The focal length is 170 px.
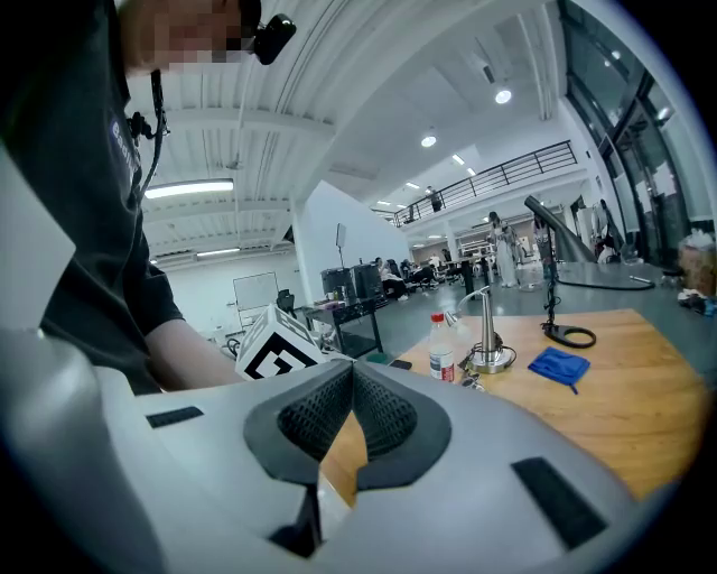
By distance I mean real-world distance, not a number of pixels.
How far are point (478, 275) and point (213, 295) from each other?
263.28 inches

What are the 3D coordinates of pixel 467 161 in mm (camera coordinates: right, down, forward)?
(3323, -3749, 4004)

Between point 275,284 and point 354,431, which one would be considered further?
point 275,284

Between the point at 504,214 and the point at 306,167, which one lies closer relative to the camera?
the point at 306,167

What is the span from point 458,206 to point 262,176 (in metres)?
5.14

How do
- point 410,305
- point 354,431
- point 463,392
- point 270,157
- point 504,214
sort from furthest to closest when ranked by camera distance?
point 504,214 → point 410,305 → point 270,157 → point 354,431 → point 463,392

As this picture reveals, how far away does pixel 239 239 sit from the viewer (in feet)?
11.76

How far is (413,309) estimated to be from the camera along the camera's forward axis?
2.92m

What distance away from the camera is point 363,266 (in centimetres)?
349.7

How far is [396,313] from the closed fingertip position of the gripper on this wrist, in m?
3.01

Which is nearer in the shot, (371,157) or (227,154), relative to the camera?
(227,154)

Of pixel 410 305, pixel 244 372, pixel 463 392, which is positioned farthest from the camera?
pixel 410 305

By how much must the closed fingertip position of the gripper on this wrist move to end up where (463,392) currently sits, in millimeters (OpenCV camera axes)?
(54, -3, -44)

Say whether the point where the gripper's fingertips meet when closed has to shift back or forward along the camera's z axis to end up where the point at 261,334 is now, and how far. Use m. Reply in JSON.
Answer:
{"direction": "forward", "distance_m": 0.032}

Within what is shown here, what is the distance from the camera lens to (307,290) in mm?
2919

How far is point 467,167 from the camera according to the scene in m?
4.10

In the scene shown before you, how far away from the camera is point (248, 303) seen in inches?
148.94

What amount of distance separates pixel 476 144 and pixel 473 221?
240.4 centimetres

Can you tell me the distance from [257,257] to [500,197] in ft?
22.60

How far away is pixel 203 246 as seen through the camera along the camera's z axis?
10.845 feet

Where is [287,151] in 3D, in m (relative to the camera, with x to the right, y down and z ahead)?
(-0.935, -1.719, 1.776)

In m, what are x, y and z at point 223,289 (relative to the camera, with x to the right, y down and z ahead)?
(-3.438, 0.143, 3.621)

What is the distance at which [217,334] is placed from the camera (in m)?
3.40

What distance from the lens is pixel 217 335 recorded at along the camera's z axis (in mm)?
3401

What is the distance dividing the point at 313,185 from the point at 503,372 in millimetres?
2972

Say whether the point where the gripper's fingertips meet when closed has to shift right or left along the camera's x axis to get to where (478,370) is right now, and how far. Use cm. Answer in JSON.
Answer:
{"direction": "right", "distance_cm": 37.7}

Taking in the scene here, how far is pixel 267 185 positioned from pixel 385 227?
3047 mm
